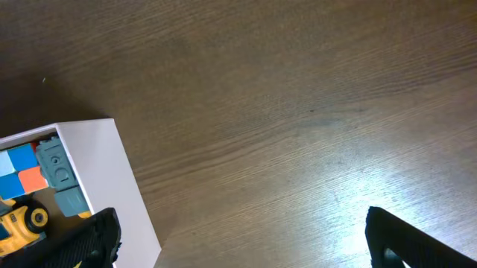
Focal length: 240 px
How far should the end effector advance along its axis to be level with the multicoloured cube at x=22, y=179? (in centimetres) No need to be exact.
14
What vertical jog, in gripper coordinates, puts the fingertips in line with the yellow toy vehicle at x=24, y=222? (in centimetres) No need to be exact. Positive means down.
13
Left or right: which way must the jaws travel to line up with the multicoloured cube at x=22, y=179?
left
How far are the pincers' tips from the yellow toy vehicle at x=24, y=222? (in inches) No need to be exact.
12
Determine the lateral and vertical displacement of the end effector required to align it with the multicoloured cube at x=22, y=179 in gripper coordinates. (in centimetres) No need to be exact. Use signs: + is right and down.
-23, 8
